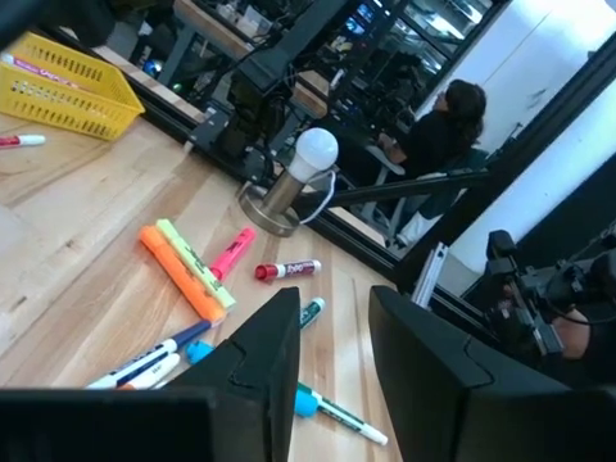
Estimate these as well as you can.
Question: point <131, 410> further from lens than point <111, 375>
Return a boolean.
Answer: false

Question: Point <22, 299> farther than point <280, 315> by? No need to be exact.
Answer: 19 centimeters

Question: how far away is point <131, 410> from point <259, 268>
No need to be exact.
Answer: 45 centimeters

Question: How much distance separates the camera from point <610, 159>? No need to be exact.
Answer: 276 centimeters

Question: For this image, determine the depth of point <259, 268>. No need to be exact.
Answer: 48 centimeters

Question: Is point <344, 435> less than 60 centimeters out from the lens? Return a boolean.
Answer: true

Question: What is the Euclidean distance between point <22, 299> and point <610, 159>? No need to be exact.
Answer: 335 centimeters

